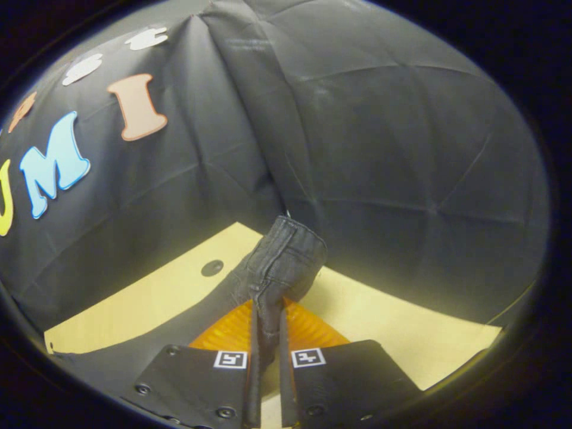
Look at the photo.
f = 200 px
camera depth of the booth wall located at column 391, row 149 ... 15.0 in
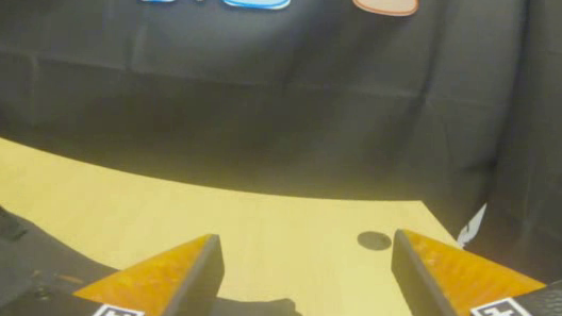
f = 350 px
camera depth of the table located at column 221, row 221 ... 22.1 in
